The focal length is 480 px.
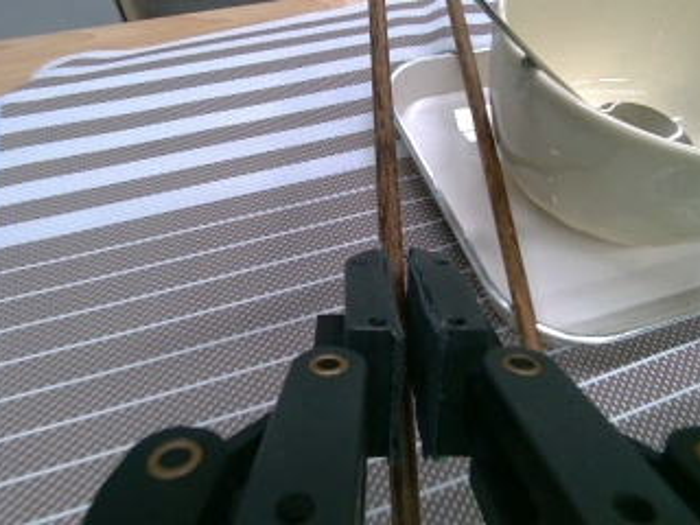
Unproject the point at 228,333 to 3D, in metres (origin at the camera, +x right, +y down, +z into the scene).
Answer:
(-0.041, 0.024, 0.158)

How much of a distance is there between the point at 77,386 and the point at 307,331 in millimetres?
73

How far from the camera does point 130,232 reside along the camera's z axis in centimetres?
18.2

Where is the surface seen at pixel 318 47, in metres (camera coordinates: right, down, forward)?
(-0.017, -0.118, 0.259)

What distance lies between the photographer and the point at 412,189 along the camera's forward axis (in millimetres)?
198

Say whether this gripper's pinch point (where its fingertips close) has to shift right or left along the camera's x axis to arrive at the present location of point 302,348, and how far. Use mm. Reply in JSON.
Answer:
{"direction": "left", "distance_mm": 24}

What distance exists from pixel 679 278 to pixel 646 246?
0.02m

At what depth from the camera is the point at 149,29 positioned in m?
0.30

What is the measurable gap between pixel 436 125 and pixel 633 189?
0.341ft

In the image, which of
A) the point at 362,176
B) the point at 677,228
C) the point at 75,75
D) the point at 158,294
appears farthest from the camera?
the point at 75,75

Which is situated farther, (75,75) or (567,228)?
(75,75)

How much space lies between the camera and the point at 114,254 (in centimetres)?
17.6

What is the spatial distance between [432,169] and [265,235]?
0.08m

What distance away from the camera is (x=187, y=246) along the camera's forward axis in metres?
0.18

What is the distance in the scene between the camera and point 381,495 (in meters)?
0.13

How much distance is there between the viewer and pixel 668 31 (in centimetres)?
19.0

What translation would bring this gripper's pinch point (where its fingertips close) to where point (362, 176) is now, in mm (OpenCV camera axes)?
(-4, -44, 88)

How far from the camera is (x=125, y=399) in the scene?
0.474ft

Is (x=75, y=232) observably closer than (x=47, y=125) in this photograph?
Yes

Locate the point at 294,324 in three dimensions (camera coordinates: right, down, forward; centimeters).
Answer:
(-1.9, 2.1, 16.0)

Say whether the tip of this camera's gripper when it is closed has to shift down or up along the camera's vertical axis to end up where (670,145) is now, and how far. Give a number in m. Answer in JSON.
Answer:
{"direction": "up", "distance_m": 0.036}

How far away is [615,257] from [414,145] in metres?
0.09

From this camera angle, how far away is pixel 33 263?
173 millimetres

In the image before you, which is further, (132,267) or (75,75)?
(75,75)

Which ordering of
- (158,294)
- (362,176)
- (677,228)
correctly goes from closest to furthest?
(677,228) < (158,294) < (362,176)

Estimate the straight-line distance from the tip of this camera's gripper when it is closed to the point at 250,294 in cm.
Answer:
6.9

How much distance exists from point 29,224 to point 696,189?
0.23 m
